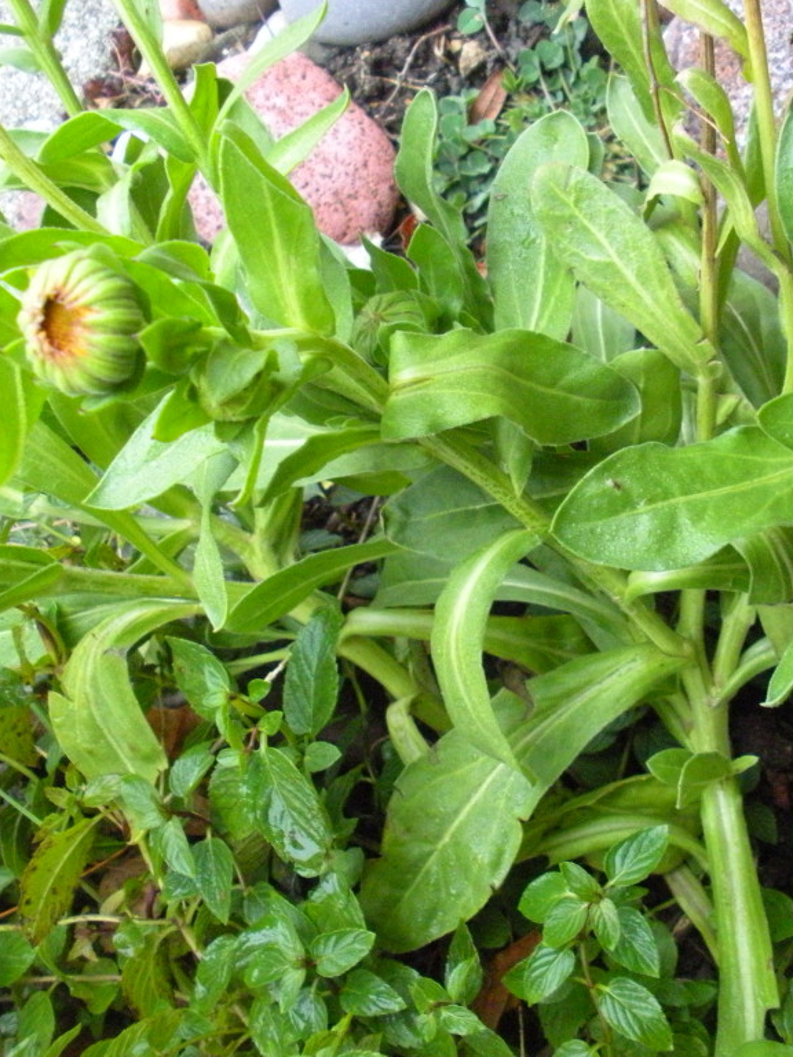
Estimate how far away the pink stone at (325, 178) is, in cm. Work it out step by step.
Opposite edges: (188, 192), (398, 192)
Real span: about 8.6 cm
Span in pixels = 398 - 188 = 210 px
Focal length: about 1540 px
Distance = focal length * real span / span in pixels = 1540 * 8.6 / 210 = 63.1 cm
